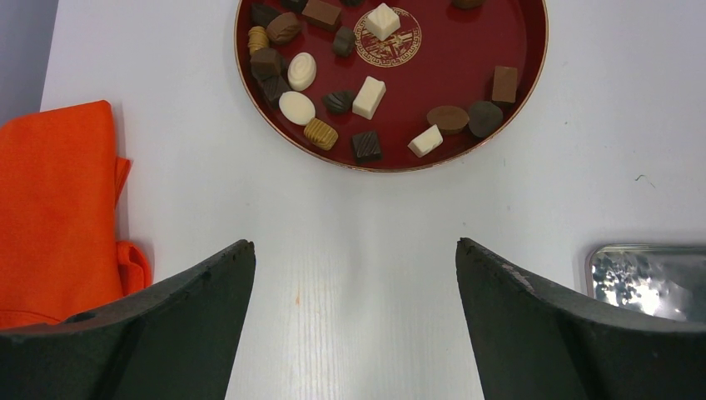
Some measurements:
Operator: Estimate the distance between the camera and the chocolate located at (484,112). No need to be exact. Don't use digits.
Robot: thirty-three centimetres
Operator: Estimate the distance between the camera and the orange cloth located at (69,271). No need to be exact. Don't use digits.
Robot: thirty-two centimetres
Operator: Estimate the distance between the camera and the red plate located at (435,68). No need to be exact. Don't use digits.
Robot: thirty-six centimetres
